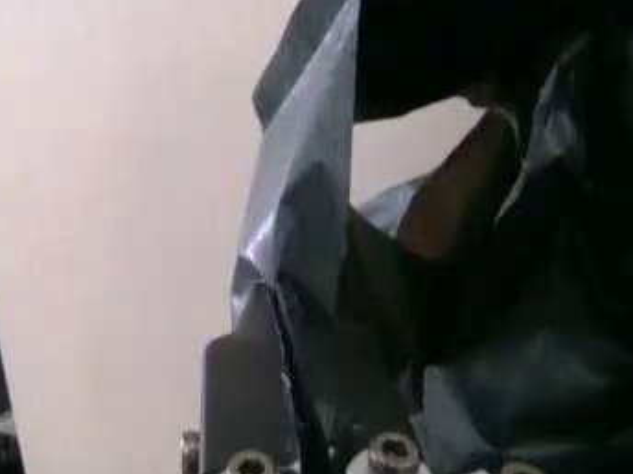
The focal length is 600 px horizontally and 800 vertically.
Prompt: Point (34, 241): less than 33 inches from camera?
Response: Yes.

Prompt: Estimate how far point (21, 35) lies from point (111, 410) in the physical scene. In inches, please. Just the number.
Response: 11.4

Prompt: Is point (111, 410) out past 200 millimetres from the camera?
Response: Yes.

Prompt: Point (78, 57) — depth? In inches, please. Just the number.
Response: 20.6

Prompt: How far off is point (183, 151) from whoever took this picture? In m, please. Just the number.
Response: 0.467

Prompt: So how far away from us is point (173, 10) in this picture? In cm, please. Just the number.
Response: 46.1

